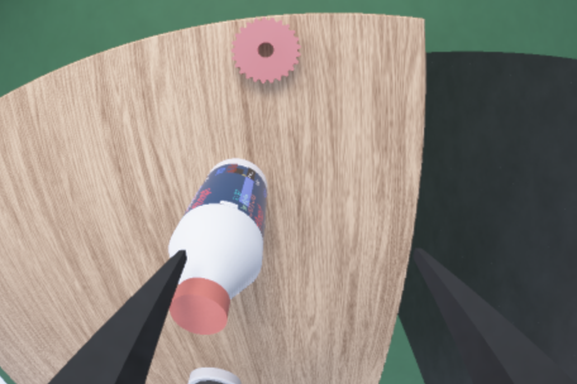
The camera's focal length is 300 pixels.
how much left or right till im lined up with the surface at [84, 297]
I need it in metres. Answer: Should be 0.301 m to the left.
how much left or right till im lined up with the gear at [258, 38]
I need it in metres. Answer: Should be 0.027 m to the left.
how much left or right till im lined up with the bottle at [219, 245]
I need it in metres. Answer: Should be 0.044 m to the left.
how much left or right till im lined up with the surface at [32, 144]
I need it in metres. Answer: Should be 0.298 m to the left.
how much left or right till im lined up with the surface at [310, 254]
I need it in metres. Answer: Should be 0.021 m to the right.
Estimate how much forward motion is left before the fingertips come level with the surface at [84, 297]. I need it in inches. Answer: Estimated 6.3 in.
